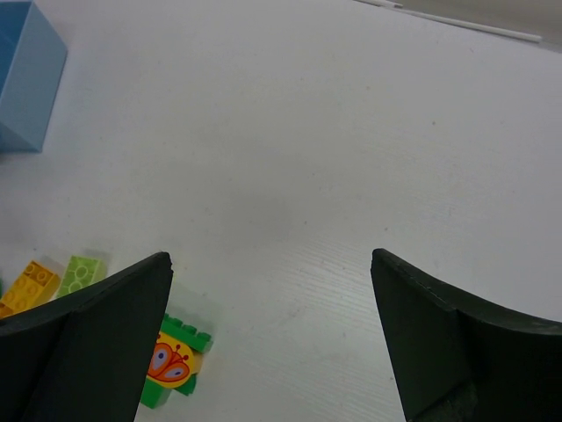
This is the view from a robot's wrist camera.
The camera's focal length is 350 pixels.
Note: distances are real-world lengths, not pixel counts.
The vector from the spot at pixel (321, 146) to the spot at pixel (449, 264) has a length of 19.1 cm.
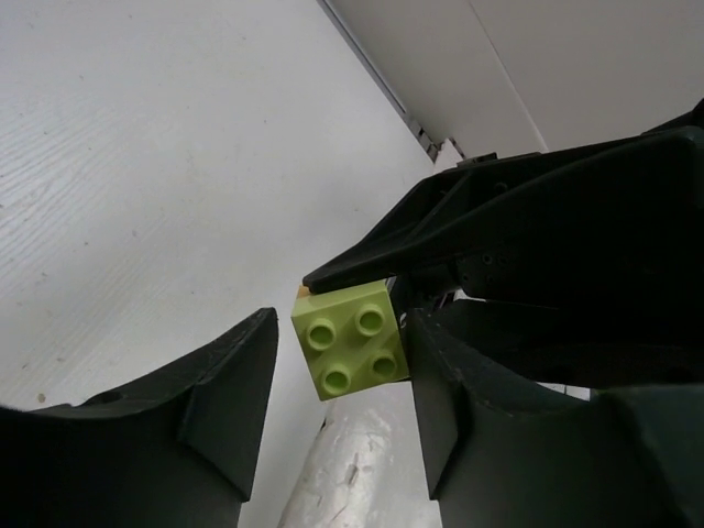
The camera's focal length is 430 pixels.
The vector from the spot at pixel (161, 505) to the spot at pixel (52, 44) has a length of 38.7 cm.
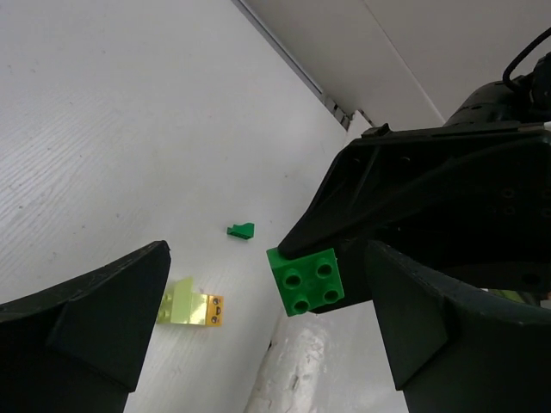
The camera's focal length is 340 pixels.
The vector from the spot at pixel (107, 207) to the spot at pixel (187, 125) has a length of 15.8 cm.
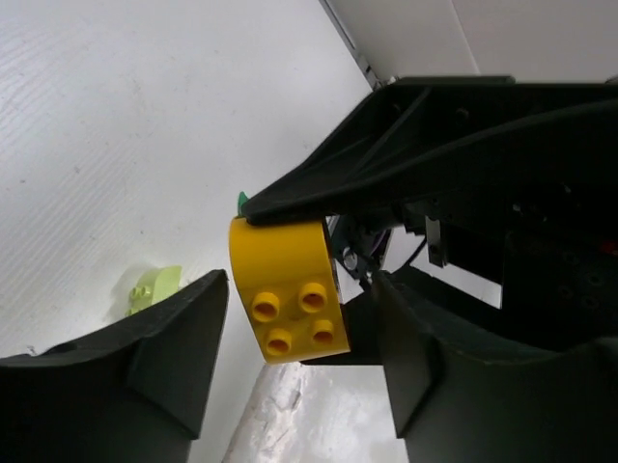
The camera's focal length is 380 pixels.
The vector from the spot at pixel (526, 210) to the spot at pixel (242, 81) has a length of 35.0 cm.
